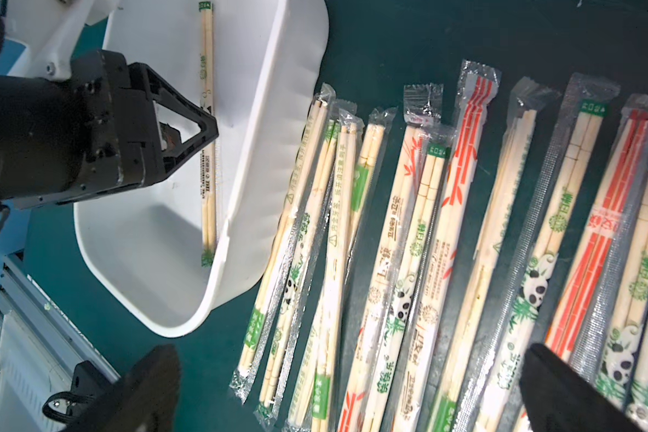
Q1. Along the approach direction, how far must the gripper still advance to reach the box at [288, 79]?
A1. That'd be 0.151 m.

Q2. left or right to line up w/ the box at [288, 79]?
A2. For the box at [288, 79], it's left.

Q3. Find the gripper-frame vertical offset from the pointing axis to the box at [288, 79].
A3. Go 0.034 m up.

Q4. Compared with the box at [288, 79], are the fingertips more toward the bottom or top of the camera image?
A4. The fingertips are closer to the bottom edge than the box at [288, 79].

